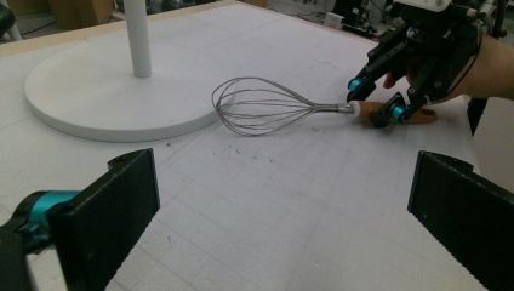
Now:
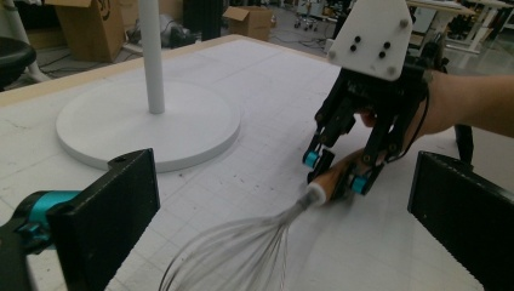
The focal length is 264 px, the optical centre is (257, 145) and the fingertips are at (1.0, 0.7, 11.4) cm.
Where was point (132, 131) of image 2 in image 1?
[114, 96]
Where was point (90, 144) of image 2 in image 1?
[65, 109]
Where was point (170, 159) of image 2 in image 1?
[156, 126]
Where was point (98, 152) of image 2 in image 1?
[75, 117]
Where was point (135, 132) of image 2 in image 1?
[117, 97]
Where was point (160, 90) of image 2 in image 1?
[146, 52]
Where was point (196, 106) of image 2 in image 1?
[187, 70]
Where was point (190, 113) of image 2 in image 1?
[180, 78]
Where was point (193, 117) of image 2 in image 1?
[183, 82]
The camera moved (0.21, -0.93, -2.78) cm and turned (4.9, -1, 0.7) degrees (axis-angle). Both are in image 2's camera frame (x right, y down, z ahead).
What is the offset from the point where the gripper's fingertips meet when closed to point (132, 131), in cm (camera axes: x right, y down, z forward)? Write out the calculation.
Match in image 1: (114, 96)
Lens distortion: small
Without the rotation = (114, 96) rotated by (-4.9, 1, -0.7) degrees = (121, 121)
Disparity in x = 121 - 132 = -11 px
Pixels from centre = 121 - 257 = -136 px
Depth = (focal length * move right - pixels from centre * move ahead) / disparity = (264 * 0.21 - (-136) * (-2.78)) / (-11) = (55.44 - 378.08) / (-11) = -322.64 / (-11) = 29.3 cm
Right of the camera = (x - centre x) * depth / focal length = (132 - 257) * 29.3 / 264 = -13.9 cm
Down from the camera = (y - centre y) * depth / focal length = (131 - 145) * 29.3 / 264 = -1.6 cm
From the fingertips = (right, down, depth) - fingertips = (-13.9, -1.6, 29.3) - (1.0, 0.7, 11.4) = (-14.9, -2.3, 17.9) cm
Would the fingertips close on that exact spot? no
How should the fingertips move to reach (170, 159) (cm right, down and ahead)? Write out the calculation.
Match in image 1: (156, 126)
Lens distortion: small
Without the rotation = (156, 126) rotated by (-4.9, 1, -0.7) degrees = (161, 150)
Disparity in x = 161 - 170 = -9 px, too small to triangulate
Depth ~ 25.7 cm
Right of the camera = (x - centre x) * depth / focal length = (170 - 257) * 25.7 / 264 = -8.5 cm
Down from the camera = (y - centre y) * depth / focal length = (159 - 145) * 25.7 / 264 = 1.4 cm
From the fingertips = (right, down, depth) - fingertips = (-8.5, 1.4, 25.7) - (1.0, 0.7, 11.4) = (-9.5, 0.7, 14.3) cm
Would the fingertips close on that exact spot? no
